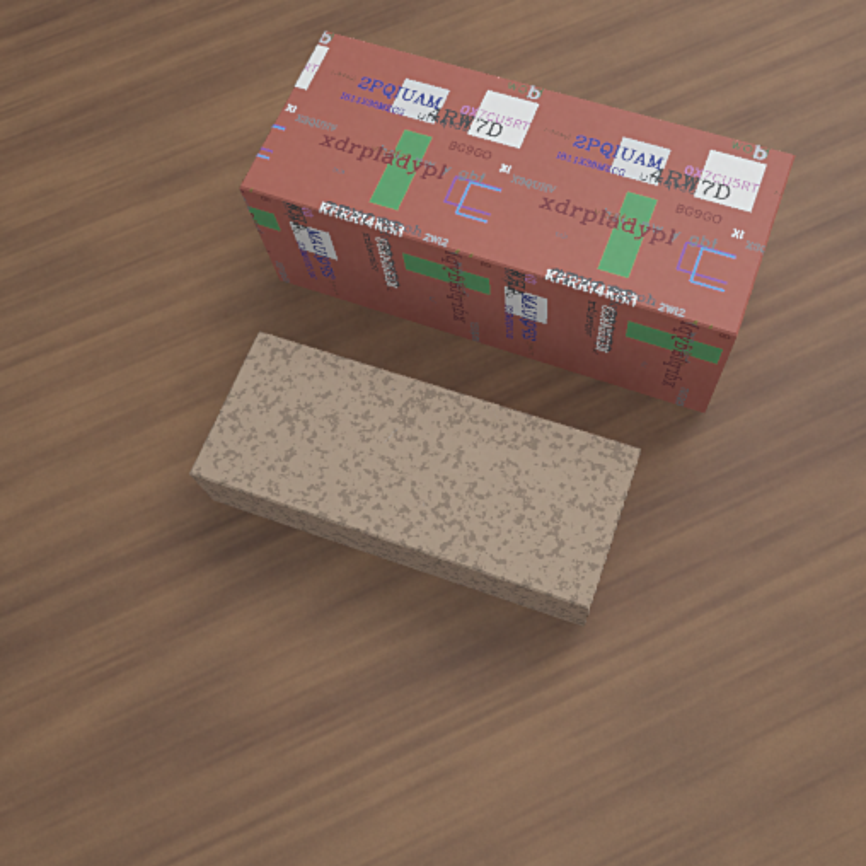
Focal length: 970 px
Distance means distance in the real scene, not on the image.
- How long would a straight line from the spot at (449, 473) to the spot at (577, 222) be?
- 0.10 metres.
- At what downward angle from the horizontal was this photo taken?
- 66 deg.
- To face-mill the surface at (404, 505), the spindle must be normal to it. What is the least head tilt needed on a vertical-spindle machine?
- 0 deg.
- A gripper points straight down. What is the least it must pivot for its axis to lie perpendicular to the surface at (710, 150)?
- 0 deg.
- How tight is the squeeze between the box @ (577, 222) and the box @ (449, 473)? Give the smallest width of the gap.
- 0.04 metres.
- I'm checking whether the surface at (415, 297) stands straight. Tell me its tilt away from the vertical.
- 0 deg.
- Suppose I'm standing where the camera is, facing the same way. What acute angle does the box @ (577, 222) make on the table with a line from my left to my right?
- 22 deg.
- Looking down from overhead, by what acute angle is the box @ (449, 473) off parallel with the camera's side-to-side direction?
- 21 deg.
